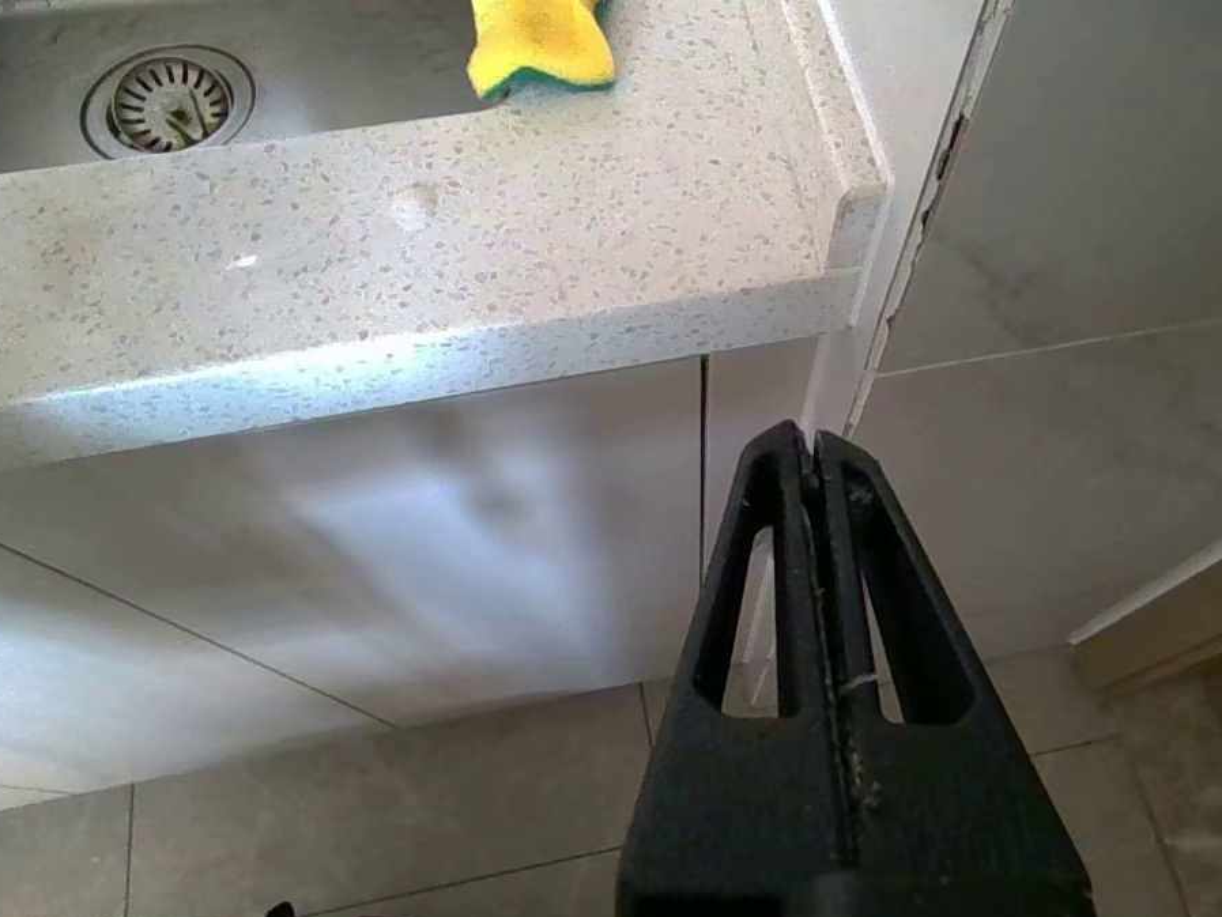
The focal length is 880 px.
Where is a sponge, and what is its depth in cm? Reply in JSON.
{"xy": [542, 42], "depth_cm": 30.8}
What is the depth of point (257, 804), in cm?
99.3
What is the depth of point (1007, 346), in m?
0.354
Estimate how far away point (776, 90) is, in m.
0.314
